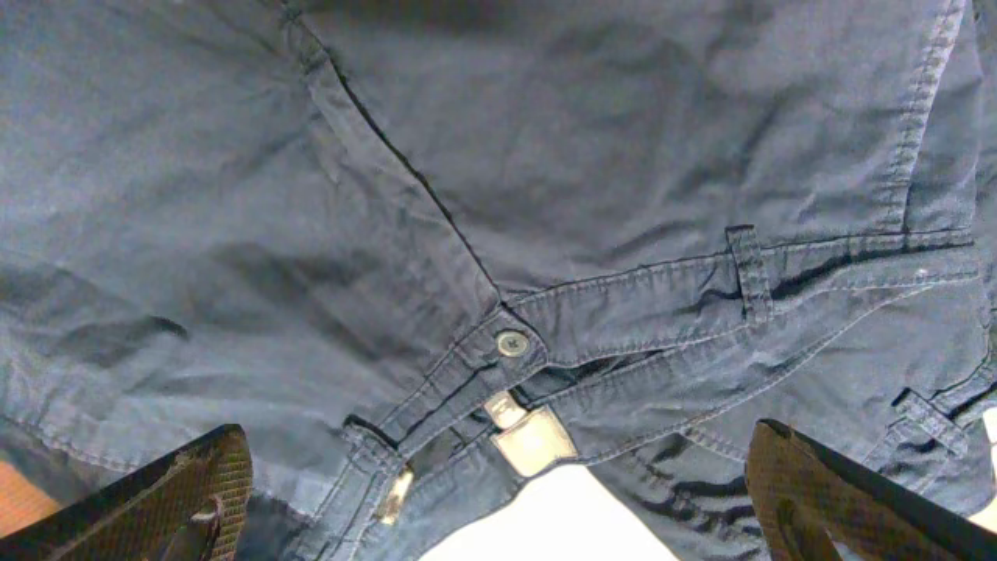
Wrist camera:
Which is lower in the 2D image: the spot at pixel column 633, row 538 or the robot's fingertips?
the spot at pixel column 633, row 538
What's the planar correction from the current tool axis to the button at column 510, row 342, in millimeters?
right: 7, down: 67
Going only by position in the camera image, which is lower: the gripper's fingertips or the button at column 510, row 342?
the gripper's fingertips
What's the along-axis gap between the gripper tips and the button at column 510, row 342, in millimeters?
152
